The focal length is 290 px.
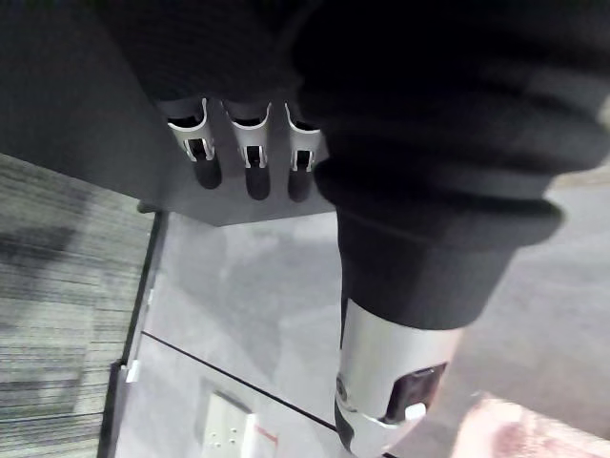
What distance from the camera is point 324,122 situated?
0.209 ft

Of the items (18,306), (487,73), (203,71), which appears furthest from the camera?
(18,306)

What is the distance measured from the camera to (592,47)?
0.037 metres

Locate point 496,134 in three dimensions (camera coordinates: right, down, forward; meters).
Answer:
(0.029, -0.016, 0.045)

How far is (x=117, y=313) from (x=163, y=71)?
68.2cm

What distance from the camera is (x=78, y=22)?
114 millimetres

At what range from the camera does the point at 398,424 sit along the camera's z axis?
0.351ft

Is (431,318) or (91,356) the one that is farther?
(91,356)

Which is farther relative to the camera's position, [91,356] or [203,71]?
[91,356]

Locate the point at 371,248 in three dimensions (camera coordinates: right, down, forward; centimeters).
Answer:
(1.3, 0.3, 6.5)

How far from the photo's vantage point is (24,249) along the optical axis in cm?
51.3

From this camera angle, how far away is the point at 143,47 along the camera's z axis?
60 millimetres

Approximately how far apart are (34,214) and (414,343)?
70.5 cm

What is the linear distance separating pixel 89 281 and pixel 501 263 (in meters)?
0.707

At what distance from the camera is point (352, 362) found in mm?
97

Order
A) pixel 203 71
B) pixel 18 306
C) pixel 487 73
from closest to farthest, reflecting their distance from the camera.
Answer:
pixel 487 73 < pixel 203 71 < pixel 18 306

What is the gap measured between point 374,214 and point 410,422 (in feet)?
0.305

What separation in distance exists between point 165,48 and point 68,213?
26.20 inches

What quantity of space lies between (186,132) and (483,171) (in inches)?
4.53

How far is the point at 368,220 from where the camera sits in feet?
0.199

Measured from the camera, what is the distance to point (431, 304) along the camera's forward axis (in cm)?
6.6

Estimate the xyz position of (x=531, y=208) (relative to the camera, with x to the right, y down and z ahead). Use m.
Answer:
(0.041, -0.005, 0.054)

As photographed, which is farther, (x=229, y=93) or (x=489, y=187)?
(x=229, y=93)
